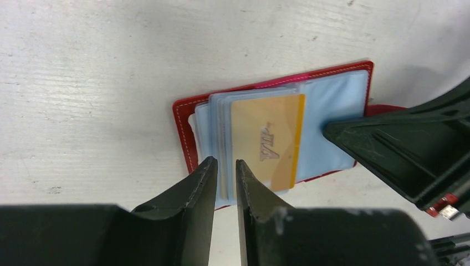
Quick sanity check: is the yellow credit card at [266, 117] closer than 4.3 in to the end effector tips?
Yes
